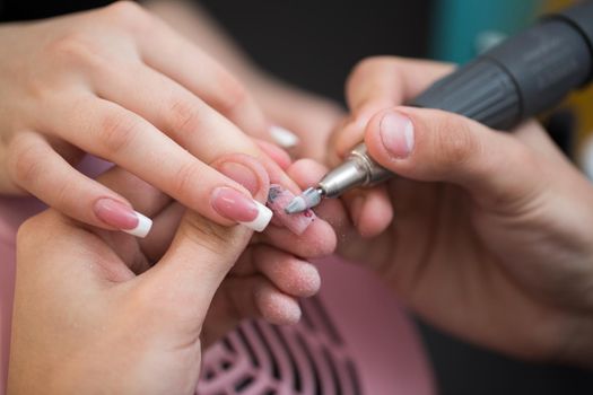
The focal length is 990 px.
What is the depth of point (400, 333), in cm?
34.0
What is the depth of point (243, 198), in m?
0.239
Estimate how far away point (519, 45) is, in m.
0.284
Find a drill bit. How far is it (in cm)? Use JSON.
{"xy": [305, 201], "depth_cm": 25.2}
